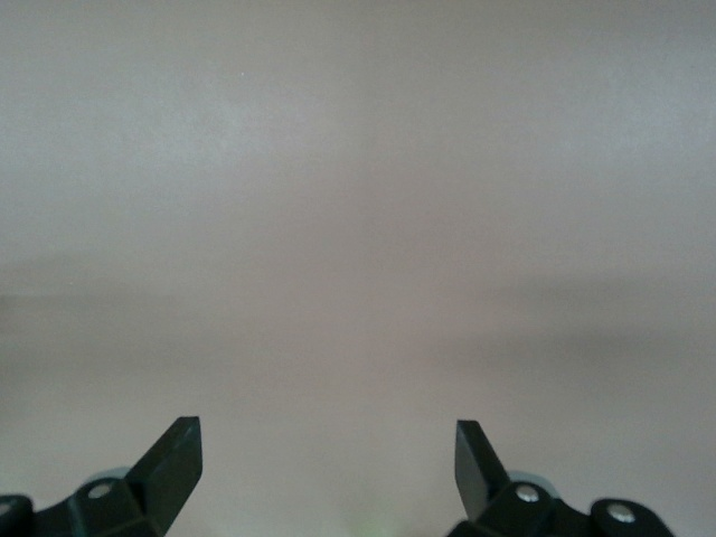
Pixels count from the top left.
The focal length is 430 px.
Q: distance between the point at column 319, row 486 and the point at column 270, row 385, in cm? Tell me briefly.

Close to 17.6 cm.

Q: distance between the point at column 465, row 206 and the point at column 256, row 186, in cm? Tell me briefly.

Close to 26.8 cm.

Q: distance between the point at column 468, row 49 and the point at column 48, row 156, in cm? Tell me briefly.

Close to 55.1 cm.

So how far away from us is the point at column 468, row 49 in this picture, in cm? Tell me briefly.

The camera is 50.7 cm from the point at column 468, row 49.

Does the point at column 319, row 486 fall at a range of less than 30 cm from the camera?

No

